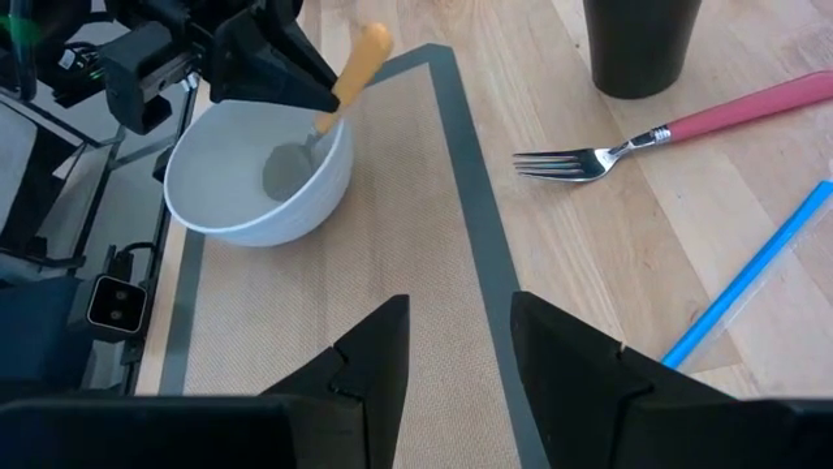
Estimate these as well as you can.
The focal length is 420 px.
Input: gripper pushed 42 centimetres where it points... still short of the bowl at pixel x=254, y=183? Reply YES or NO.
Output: NO.
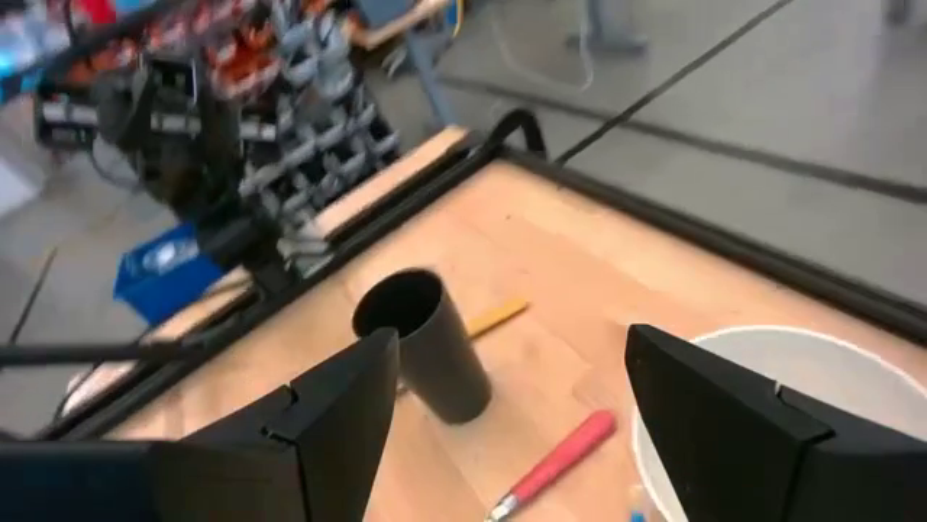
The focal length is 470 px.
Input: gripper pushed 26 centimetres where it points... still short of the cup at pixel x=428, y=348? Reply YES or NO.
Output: NO.
